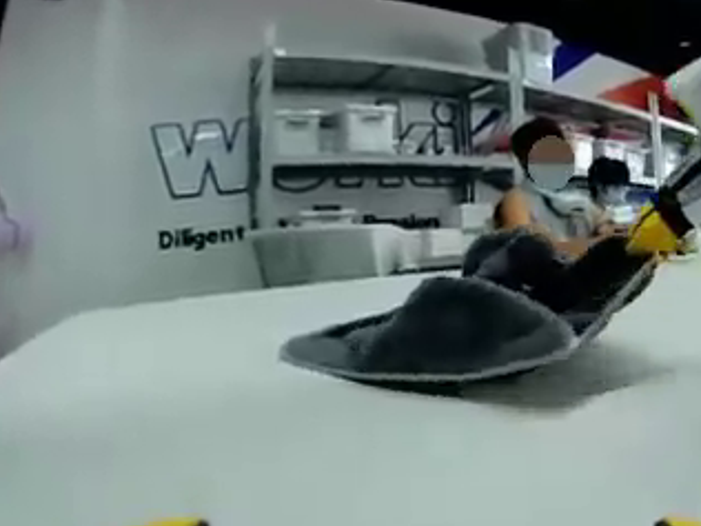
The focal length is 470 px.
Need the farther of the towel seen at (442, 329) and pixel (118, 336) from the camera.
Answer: Pixel (118, 336)
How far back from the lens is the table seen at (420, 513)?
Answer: 18.5 centimeters
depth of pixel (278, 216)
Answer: 282.6 centimeters
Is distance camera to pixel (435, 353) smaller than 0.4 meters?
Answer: Yes
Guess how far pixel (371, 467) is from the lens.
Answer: 23.5 centimeters
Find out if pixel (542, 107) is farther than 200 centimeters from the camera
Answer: Yes
